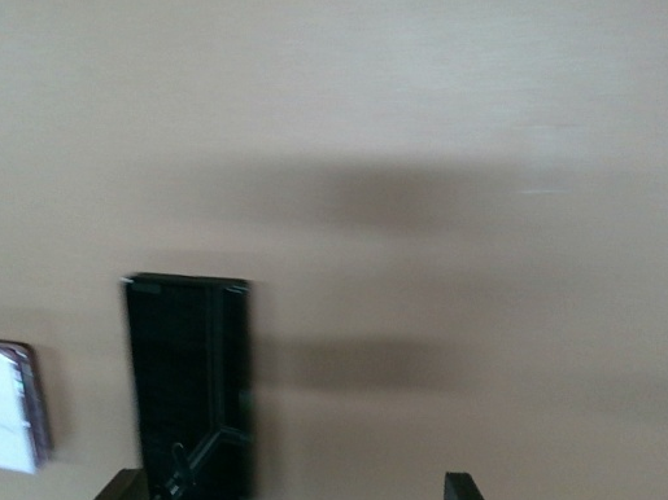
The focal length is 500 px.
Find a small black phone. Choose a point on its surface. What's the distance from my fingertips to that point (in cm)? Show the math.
Where the fingertips would meet: at (296, 483), depth ≈ 16.4 cm
Small black phone: at (187, 320), depth ≈ 27.6 cm
Forward = object depth - fingertip depth = 27.6 - 16.4 = 11.2 cm
Right of the fingertips ≈ -6.7 cm
Down from the fingertips ≈ -4.7 cm
Straight-line distance = √(forward² + right² + down²) = √(11.2² + (-6.7)² + (-4.7)²) = 13.9 cm
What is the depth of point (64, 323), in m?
0.301
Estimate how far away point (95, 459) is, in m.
0.331
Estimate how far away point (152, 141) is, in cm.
25.7
